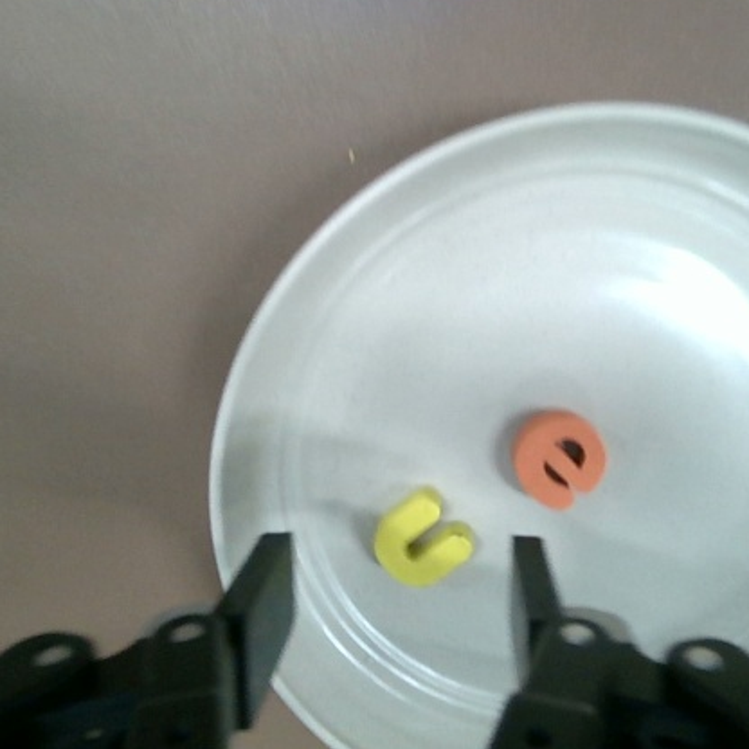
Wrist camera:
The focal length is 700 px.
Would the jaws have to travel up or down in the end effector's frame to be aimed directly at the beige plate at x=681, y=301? up
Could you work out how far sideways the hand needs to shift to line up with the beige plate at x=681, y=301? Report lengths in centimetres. 7.5 centimetres right
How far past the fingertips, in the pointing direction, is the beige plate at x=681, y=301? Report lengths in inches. roughly 1.4 inches
